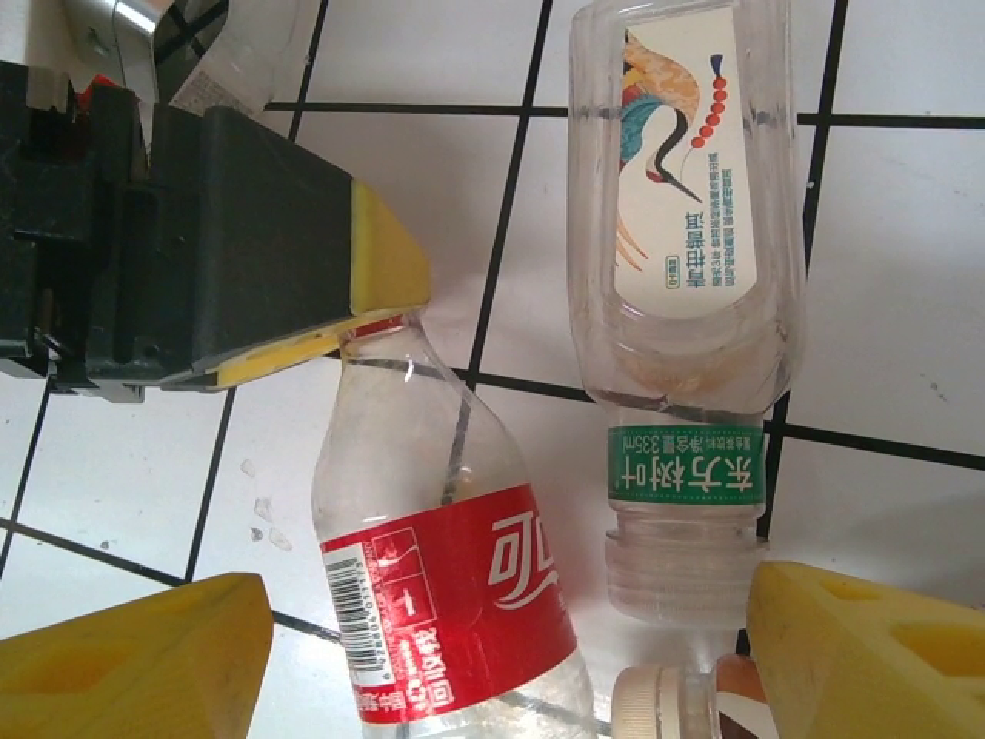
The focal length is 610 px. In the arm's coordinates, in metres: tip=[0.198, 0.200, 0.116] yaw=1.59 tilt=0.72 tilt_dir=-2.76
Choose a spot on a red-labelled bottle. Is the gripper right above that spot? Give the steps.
Red-labelled bottle: at (447, 585)
Spot straight below the gripper: (603, 546)
Error right in the picture ≈ -0.028 m
Error up in the picture ≈ -0.004 m
Picture right, in the arm's axes = (cos(yaw), sin(yaw)) = (cos(1.59), sin(1.59)) = (-0.019, 1.000)
Picture up, in the arm's axes = (-sin(yaw), cos(yaw)) = (-1.000, -0.019)
Move = error right * picture right + error up * picture up = -0.028 * (-0.019, 1.000) + (-0.004) * (-1.000, -0.019) = (0.005, -0.028) m
Target = tip + move = (0.198, 0.200) + (0.005, -0.028) = (0.203, 0.172) m
Distance to move = sqrt(0.005^2 + (-0.028)^2) = 0.028 m
Lined up (within 0.02 m)? 0.028 >= 0.02, so no
